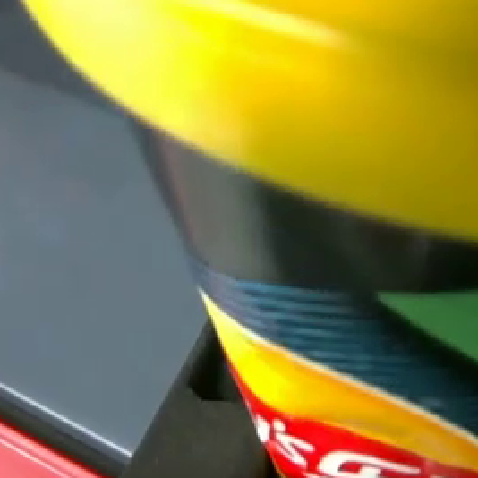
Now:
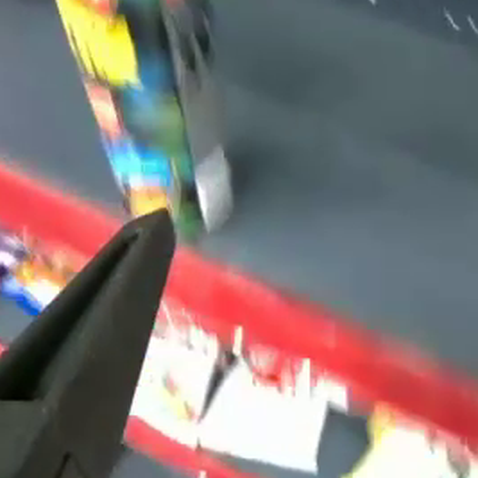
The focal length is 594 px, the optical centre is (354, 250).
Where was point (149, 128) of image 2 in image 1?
out of view
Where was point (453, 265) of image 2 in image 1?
out of view
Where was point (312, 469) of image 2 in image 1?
out of view
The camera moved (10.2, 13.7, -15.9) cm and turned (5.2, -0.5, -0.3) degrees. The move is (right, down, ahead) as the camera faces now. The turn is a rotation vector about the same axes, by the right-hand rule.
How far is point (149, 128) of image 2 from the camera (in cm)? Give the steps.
Same point in image 1: out of view, so can't triangulate
Depth by eye ≈ 25.6 cm
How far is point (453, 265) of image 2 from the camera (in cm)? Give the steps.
Same point in image 1: out of view, so can't triangulate
Depth by eye ≈ 35.0 cm
